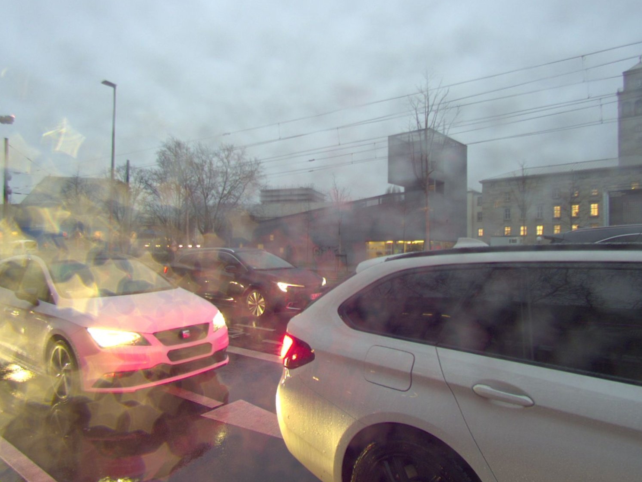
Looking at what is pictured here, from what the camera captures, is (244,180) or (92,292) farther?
(244,180)

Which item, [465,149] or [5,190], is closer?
[5,190]

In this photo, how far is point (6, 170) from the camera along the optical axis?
1288 inches

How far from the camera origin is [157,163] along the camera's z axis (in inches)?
2508

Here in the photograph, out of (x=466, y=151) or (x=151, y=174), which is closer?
(x=466, y=151)

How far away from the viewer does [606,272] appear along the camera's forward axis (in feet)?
5.80

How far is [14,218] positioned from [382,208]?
32728mm

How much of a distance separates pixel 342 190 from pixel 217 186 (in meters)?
50.5

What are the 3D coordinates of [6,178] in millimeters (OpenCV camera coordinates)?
(-24548, -4741, 32682)

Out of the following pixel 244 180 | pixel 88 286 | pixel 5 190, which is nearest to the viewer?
pixel 88 286

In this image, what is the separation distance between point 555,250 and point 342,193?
24.5 meters

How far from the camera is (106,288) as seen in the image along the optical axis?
5.82 meters

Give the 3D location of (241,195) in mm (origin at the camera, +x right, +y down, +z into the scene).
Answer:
(-14216, -7986, 76849)

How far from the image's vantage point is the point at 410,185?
47970 mm

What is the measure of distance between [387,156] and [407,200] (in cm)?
528

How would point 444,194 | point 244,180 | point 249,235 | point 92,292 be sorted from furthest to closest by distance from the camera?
1. point 244,180
2. point 249,235
3. point 444,194
4. point 92,292

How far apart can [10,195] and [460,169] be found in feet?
141

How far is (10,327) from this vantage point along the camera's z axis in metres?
5.20

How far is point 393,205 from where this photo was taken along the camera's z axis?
45234mm

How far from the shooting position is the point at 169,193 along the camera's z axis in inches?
2502

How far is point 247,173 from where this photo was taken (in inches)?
3055

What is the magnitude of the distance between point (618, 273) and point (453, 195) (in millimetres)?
47571

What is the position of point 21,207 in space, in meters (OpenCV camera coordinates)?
(-21.05, -2.26, 29.45)
